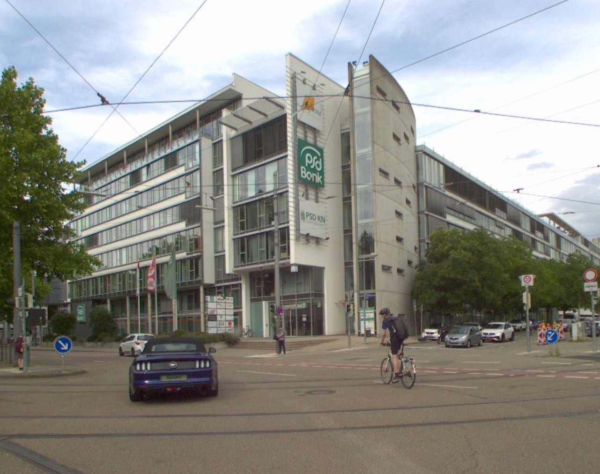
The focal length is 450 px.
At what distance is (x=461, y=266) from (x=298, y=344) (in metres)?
16.3

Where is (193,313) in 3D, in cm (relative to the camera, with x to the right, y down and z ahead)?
(-1213, 861, 5167)

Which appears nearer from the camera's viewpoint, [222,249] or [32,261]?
[32,261]

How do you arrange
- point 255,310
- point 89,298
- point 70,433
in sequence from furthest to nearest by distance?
point 89,298 → point 255,310 → point 70,433

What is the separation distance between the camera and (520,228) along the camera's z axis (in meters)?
78.0

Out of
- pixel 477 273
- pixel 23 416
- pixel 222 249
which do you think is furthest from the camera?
pixel 222 249

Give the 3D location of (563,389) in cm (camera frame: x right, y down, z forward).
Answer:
(577, 325, 937)

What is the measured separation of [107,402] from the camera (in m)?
9.61

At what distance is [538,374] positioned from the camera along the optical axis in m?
12.2

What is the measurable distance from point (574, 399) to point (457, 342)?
76.1 ft

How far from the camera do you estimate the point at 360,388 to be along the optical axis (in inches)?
414

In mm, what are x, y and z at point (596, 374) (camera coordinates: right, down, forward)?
(8119, 3659, 11773)

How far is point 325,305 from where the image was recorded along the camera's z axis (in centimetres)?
4216

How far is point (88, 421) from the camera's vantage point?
7.34 metres

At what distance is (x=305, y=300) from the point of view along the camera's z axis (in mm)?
42383

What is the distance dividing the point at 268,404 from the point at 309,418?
1.78m

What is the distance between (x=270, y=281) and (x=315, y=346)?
1367 centimetres

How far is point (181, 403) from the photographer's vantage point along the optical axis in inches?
353

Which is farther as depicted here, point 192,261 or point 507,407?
point 192,261

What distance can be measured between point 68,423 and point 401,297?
38.5 meters

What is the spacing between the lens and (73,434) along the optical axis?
256 inches

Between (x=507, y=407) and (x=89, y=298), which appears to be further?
(x=89, y=298)

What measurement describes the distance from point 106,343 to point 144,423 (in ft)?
144
